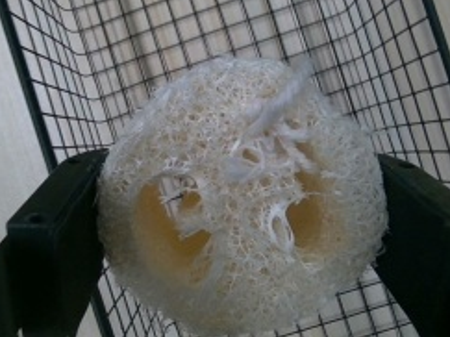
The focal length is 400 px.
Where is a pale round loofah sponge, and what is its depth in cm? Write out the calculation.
Position in the image: (245, 217)
Endpoints: (128, 288), (342, 116)
Size in the image = sqrt((342 - 128)^2 + (288 - 116)^2) = 275 px
Physical size ≈ 5.0 cm
Distance = focal length * physical size / size in the image = 400 * 5.0 / 275 = 7.3 cm
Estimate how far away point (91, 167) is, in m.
0.086
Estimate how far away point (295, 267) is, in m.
0.072
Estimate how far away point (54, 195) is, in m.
0.074
